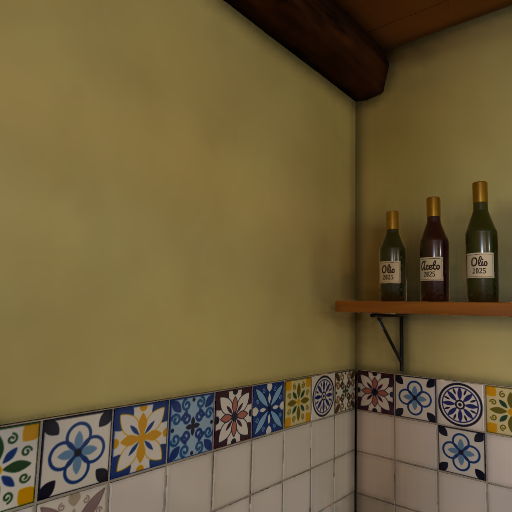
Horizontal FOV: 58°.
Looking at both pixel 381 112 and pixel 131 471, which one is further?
pixel 381 112

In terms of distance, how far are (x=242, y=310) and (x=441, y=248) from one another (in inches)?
18.17

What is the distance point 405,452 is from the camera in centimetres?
112.9

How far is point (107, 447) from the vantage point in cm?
67.3

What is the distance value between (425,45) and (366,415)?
3.257 feet

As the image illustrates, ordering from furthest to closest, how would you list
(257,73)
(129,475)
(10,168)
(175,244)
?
(257,73)
(175,244)
(129,475)
(10,168)

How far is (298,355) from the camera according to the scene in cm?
106.3

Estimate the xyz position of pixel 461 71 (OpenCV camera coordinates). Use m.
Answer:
(0.517, -0.464, 1.158)

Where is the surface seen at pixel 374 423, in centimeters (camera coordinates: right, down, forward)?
(30.6, 43.3, 118.9)

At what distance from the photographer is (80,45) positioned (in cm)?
68.3

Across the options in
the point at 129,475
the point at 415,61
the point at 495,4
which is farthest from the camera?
the point at 415,61

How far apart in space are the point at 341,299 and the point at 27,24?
914 mm

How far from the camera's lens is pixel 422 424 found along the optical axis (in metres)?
1.110

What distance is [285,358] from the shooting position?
102.5cm

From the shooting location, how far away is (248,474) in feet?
2.956

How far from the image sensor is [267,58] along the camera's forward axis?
1.033 metres

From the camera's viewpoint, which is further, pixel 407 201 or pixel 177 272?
pixel 407 201

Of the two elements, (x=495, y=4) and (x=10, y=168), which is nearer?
(x=10, y=168)

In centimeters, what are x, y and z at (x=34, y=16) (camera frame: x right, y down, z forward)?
(-30.5, -32.9, 63.3)

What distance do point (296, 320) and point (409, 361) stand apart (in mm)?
333

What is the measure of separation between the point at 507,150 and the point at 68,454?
1.080 m

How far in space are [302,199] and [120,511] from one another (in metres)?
0.739

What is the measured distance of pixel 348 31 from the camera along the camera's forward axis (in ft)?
3.701
